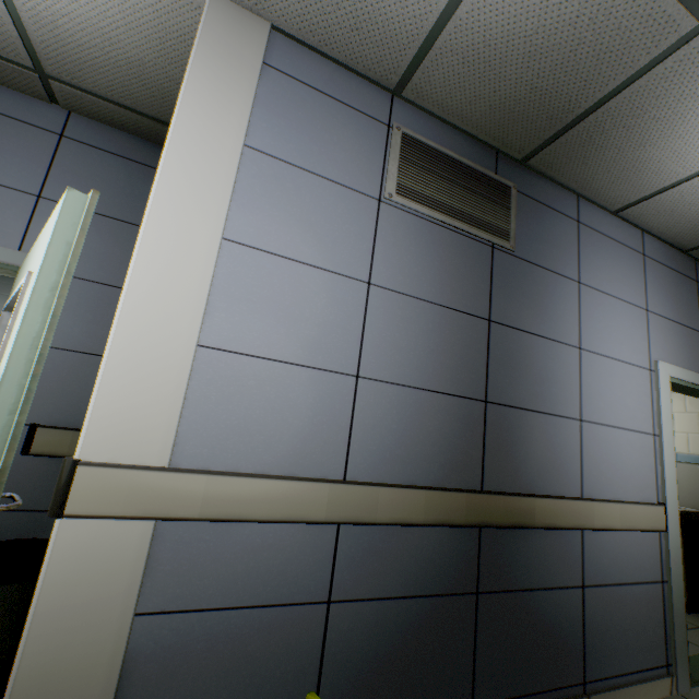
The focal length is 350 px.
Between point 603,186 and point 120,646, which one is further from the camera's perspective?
point 603,186

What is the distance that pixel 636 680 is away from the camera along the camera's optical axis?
2143 mm

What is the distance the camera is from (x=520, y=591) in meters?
1.90

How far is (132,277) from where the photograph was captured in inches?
52.9

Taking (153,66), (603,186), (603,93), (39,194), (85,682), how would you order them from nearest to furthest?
1. (85,682)
2. (603,93)
3. (153,66)
4. (39,194)
5. (603,186)

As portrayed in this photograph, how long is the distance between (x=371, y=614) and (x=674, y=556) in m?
2.34

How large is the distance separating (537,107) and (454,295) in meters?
1.17

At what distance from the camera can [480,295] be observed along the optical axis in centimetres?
210

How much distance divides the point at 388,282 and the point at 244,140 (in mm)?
951

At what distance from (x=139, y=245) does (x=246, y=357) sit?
23.6 inches

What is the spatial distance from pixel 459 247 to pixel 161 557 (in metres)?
2.08

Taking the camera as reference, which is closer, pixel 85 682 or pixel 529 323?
pixel 85 682

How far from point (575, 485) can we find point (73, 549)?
8.35ft

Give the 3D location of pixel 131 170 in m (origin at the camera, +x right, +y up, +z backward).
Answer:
(-1.61, 1.32, -2.59)

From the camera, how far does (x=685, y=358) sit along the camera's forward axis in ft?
9.60

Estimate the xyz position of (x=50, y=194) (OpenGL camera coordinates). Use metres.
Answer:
(-2.02, 1.05, -2.36)

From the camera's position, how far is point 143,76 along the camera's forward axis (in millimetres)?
2143

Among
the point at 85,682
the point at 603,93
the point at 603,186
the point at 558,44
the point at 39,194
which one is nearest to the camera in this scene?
the point at 85,682

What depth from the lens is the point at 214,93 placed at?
1.59m

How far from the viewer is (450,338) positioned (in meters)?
1.96

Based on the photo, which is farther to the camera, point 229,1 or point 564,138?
point 564,138

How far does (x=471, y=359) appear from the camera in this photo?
2.00 metres

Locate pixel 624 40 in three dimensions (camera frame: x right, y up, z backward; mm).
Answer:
(1283, 1441, -1633)
